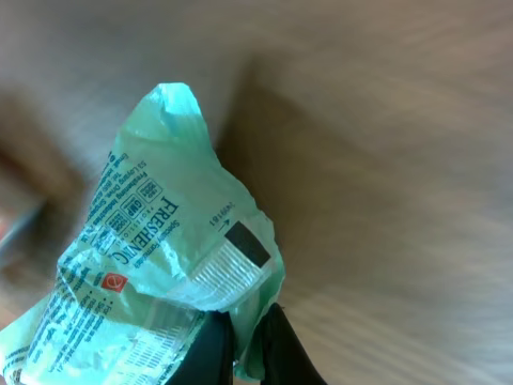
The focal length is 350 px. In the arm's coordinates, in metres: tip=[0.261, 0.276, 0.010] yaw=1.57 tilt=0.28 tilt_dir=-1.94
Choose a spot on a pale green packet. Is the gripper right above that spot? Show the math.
Pale green packet: pixel (172, 256)
Going straight down, the gripper lands at: (248, 318)
Error right in the image ≈ -0.014 m
Error up in the image ≈ 0.025 m
Image right, in the arm's axes = (cos(yaw), sin(yaw)) = (cos(1.57), sin(1.57)) = (0.001, 1.000)
Image up, in the arm's axes = (-sin(yaw), cos(yaw)) = (-1.000, 0.001)
Move = error right × image right + error up × image up = -0.014 × (0.001, 1.000) + 0.025 × (-1.000, 0.001) = (-0.025, -0.014) m
Target = tip + move = (0.261, 0.276) + (-0.025, -0.014) = (0.236, 0.262) m
Length of the move = √((-0.025)² + (-0.014)²) = 0.029 m
Lined up (within 0.02 m)? 0.029 ≥ 0.02, so no
